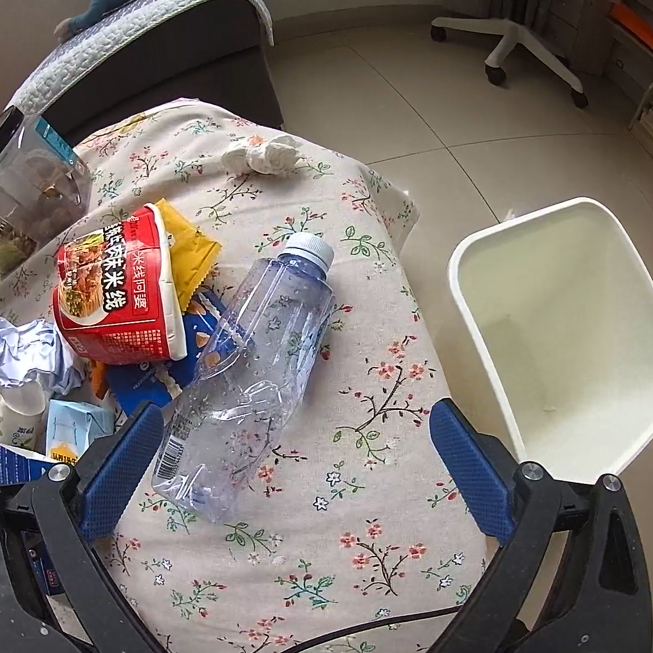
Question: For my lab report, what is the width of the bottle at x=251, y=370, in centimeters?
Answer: 6.4 cm or so.

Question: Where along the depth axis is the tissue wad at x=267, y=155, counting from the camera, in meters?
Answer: Close to 0.240 m.

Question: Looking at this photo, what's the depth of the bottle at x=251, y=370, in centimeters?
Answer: About 17.2 cm from the camera.

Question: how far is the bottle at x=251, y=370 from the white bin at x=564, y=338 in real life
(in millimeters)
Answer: I'd say 403 mm.

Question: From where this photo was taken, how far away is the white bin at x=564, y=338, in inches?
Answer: About 12.8 in from the camera.

